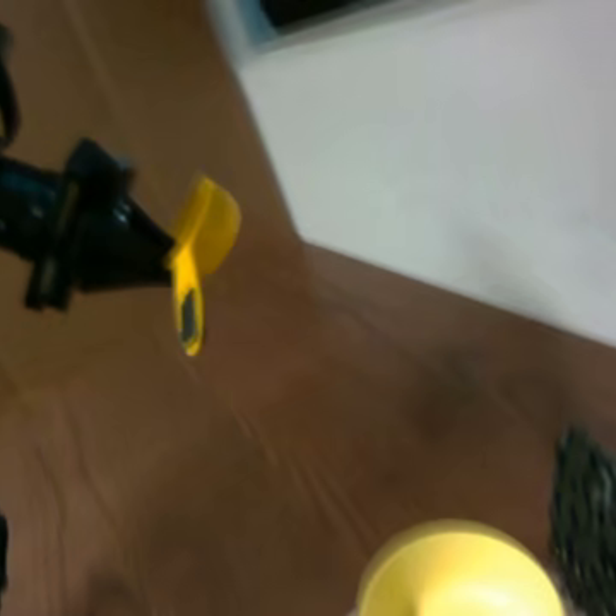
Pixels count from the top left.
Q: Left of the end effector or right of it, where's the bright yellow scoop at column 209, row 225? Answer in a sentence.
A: Pretty sure it's left.
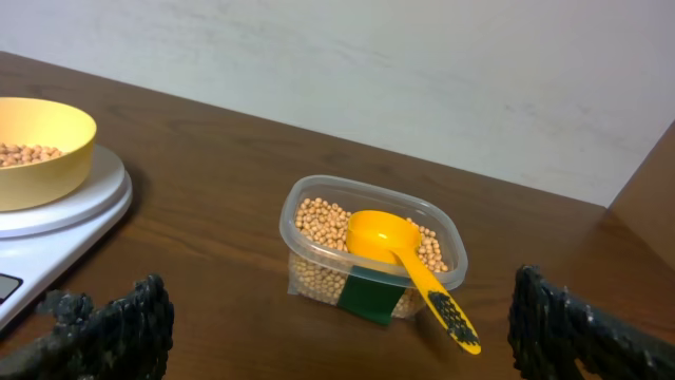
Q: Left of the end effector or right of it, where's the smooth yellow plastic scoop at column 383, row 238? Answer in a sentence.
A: Pretty sure it's right.
